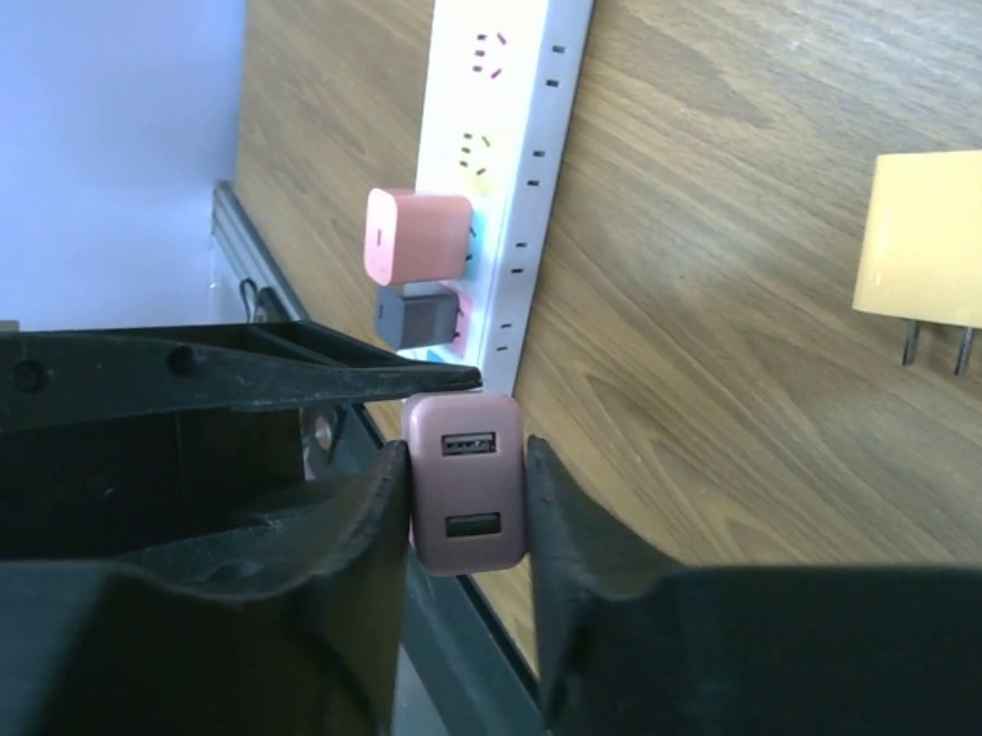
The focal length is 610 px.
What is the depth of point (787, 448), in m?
0.216
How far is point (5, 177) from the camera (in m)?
0.601
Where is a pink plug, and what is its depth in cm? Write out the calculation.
Location: (418, 233)
Endpoints: (366, 236), (467, 243)
Apparent span = √((467 − 366)² + (243 − 236)²) = 101 px
Real span ≈ 4.8 cm
Depth = focal length × real span / apparent span = 610 × 4.8 / 101 = 29.0 cm
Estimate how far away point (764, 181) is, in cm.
20.7
